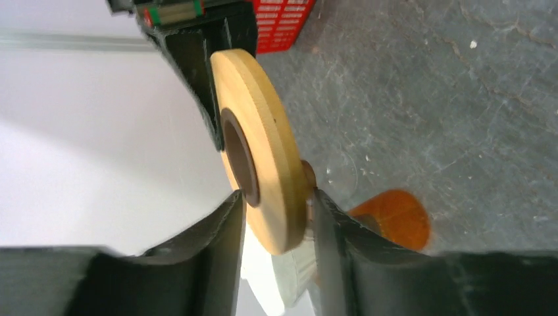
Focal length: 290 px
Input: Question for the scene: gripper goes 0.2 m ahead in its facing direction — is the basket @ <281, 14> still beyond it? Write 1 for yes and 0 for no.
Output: 1
